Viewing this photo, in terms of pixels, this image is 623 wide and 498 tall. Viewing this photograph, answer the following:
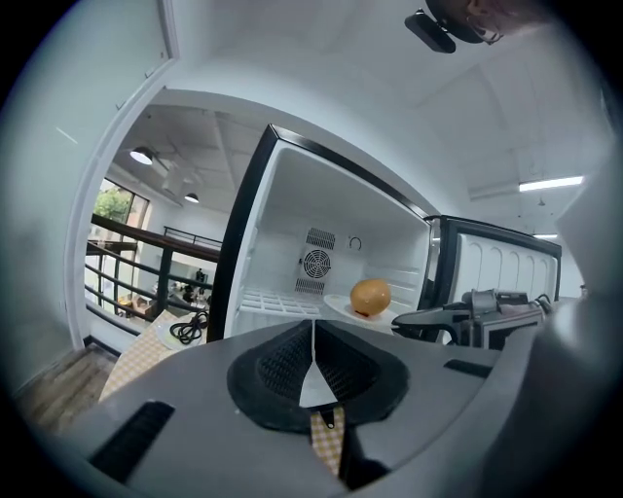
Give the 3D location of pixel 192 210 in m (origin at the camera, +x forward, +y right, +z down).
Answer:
(3.639, -3.645, -1.147)

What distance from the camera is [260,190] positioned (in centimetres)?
16.6

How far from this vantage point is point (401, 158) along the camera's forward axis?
1.417 metres

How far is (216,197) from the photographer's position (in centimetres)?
360.7

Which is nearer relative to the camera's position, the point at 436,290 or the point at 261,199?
the point at 261,199

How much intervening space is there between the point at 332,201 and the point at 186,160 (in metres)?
4.162

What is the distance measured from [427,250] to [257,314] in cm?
38.4

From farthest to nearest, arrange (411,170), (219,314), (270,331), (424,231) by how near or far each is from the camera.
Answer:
(411,170), (424,231), (219,314), (270,331)

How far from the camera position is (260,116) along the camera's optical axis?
3.195ft

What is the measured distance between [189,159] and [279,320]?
420.1 cm

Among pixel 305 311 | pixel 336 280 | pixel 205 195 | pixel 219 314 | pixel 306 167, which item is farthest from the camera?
pixel 205 195

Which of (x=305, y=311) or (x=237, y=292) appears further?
(x=305, y=311)

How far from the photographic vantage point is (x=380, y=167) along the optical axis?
52.80 inches

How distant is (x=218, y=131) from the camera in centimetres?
198.0

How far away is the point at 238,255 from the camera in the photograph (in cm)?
15.8

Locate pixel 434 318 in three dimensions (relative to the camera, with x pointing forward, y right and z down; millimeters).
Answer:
(154, 164, 95)

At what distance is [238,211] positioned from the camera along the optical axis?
0.514 feet

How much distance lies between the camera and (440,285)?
258 millimetres

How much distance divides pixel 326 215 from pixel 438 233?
0.941 ft

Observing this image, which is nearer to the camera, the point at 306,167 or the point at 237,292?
the point at 237,292

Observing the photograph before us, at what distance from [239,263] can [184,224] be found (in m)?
5.124

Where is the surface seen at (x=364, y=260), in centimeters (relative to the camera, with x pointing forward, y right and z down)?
(48.5, 17.5, 4.0)

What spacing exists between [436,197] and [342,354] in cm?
254.1
